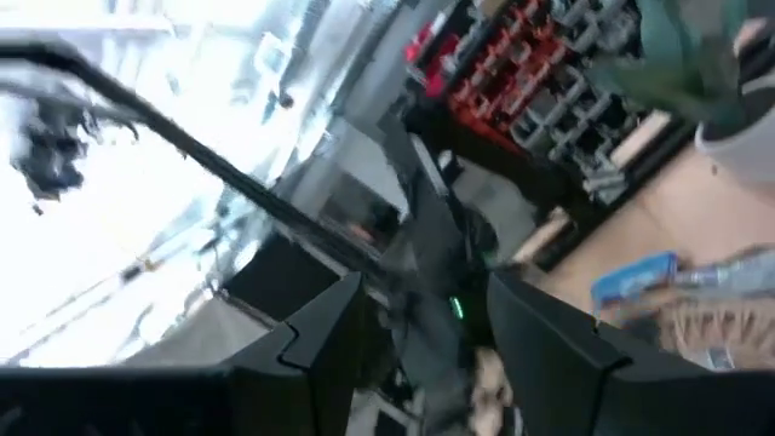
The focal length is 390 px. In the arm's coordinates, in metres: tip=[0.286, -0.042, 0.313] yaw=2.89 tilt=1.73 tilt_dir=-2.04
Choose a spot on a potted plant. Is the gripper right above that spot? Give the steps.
Potted plant: at (682, 80)
Going straight down, the gripper lands: below the image
Error right in the image: about 0.282 m
Error up in the image: about 0.301 m
Image right, in the arm's axes = (cos(yaw), sin(yaw)) = (cos(2.89), sin(2.89)) = (-0.969, 0.249)
Image up, in the arm's axes = (-sin(yaw), cos(yaw)) = (-0.249, -0.969)
Move = error right * image right + error up * image up = 0.282 * (-0.969, 0.249) + 0.301 * (-0.249, -0.969) = (-0.348, -0.221) m
Target = tip + move = (0.286, -0.042) + (-0.348, -0.221) = (-0.062, -0.263) m
Distance to move = sqrt((-0.348)^2 + (-0.221)^2) = 0.412 m
Lined up (within 0.02 m)? 0.412 >= 0.02, so no
